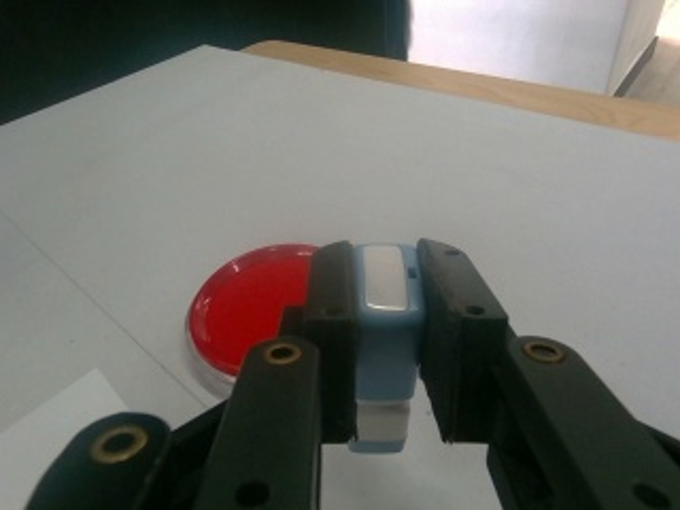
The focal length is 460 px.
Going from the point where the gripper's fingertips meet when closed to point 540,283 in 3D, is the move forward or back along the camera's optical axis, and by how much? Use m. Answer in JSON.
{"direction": "forward", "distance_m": 0.096}

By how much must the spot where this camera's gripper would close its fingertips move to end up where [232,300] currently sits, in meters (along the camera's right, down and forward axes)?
(-0.057, 0.012, 0.094)

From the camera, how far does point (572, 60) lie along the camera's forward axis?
1.373 metres

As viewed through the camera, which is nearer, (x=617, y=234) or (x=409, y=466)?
(x=409, y=466)

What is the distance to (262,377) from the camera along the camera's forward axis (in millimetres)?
66

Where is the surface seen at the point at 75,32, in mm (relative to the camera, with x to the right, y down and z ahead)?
(-565, -475, 981)

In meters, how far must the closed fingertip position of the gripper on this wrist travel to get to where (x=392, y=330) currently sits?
0.026

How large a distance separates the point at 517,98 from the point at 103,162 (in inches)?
13.49

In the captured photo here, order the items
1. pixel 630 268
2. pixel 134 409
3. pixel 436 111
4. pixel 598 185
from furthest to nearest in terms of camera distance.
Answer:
pixel 436 111 > pixel 598 185 > pixel 630 268 > pixel 134 409

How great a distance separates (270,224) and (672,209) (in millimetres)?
215

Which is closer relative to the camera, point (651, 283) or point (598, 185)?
point (651, 283)

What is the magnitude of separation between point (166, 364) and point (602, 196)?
9.39 inches

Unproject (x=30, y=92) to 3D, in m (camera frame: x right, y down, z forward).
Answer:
(-0.660, -0.347, 0.979)

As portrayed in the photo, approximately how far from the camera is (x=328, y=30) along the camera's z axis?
1.270m

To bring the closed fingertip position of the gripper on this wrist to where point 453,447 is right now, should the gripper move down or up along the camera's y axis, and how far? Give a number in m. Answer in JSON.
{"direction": "down", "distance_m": 0.058}

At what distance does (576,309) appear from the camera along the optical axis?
0.195 m

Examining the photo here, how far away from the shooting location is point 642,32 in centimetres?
155.0

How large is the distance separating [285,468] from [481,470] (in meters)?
0.123

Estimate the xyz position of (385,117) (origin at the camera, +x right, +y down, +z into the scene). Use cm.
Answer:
(3.5, -10.6, 35.5)

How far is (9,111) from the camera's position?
3.190 feet

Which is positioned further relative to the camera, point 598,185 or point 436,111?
point 436,111

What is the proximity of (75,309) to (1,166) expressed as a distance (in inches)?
8.38

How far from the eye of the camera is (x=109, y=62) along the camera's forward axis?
104.6cm

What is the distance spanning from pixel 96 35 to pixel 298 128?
90.7 cm

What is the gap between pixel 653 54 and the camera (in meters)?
1.828

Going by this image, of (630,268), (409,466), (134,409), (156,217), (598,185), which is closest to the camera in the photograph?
(409,466)

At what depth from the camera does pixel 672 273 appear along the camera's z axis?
204 millimetres
